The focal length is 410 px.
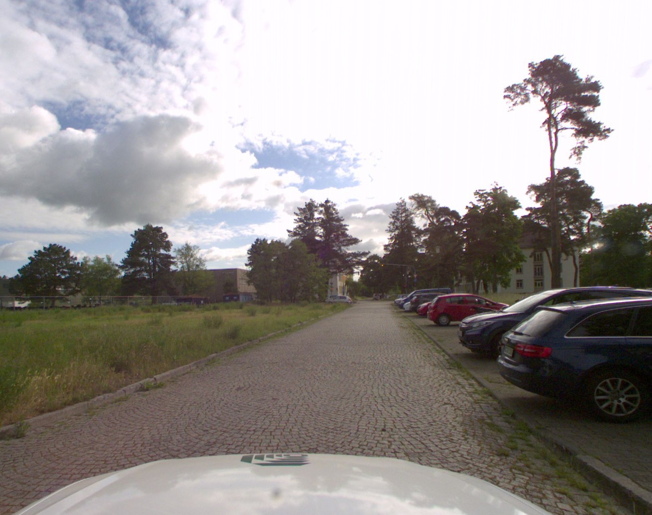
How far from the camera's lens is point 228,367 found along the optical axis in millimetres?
8944

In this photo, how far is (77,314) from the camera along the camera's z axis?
3285 cm

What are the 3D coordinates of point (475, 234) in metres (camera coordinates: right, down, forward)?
(19.90, -2.86, 60.38)

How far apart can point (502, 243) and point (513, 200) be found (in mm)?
13501

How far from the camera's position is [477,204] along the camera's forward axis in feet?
247

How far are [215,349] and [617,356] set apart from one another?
8.97 metres

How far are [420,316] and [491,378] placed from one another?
21455mm

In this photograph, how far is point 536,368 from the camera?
551 cm

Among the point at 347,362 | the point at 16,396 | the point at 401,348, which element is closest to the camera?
the point at 16,396

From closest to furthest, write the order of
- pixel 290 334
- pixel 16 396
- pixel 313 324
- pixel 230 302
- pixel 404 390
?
pixel 16 396 < pixel 404 390 < pixel 290 334 < pixel 313 324 < pixel 230 302

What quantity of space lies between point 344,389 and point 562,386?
2.90 meters

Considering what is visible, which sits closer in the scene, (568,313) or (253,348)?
(568,313)

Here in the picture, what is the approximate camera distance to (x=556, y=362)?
5437 mm

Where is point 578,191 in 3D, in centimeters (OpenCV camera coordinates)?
(3131, -790, 5843)

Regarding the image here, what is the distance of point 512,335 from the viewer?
5.99 metres

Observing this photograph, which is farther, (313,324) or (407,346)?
(313,324)

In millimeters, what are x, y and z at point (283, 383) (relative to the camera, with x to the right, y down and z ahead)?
(-787, 2199, 7057)

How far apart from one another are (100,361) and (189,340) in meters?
4.13

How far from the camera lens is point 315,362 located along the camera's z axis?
930 centimetres

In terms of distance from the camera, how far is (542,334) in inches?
220

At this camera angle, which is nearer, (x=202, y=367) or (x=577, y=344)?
(x=577, y=344)

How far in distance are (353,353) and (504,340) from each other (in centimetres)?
477

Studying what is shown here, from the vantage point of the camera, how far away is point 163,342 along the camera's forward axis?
9.93 meters
